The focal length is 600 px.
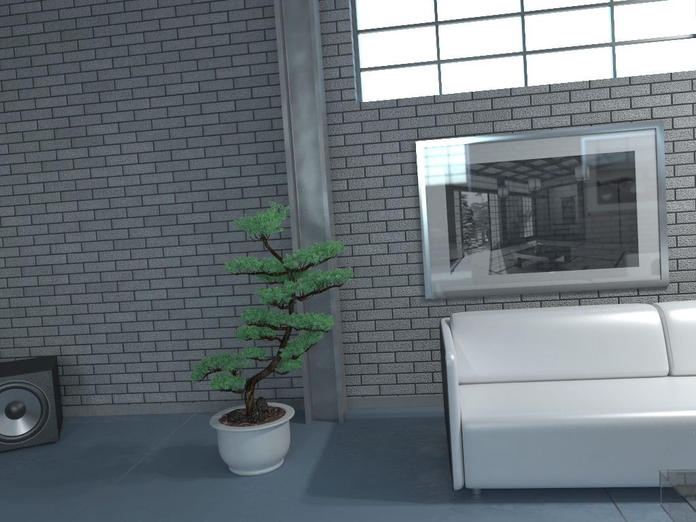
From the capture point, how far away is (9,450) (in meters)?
3.66

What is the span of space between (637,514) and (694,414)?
18.4 inches

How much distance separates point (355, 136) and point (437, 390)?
1.74 meters

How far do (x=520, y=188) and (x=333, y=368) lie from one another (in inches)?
64.1

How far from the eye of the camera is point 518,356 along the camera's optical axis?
3.07 meters

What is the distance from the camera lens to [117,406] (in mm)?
4233

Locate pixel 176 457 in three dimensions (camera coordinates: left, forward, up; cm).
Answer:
(96, 335, -110)

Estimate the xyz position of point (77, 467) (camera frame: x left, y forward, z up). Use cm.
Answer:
(149, 332, -114)

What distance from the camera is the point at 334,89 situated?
3891 mm

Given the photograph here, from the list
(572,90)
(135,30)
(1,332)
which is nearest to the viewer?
(572,90)

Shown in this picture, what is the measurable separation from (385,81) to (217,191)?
1.35m

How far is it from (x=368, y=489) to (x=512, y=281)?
1684mm

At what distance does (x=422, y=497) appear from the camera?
2.68 meters

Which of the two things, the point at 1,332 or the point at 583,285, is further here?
the point at 1,332

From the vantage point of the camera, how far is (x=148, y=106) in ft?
13.3

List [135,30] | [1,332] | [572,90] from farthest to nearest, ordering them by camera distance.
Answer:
1. [1,332]
2. [135,30]
3. [572,90]

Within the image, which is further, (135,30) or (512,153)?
(135,30)

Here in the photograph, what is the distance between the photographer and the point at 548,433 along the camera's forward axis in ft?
8.23

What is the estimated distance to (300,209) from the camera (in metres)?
3.76

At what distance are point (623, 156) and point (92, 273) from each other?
141 inches

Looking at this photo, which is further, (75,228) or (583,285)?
(75,228)

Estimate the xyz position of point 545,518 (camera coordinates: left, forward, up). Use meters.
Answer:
(-0.79, 2.42, -1.03)

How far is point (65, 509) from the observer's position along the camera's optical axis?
281 cm
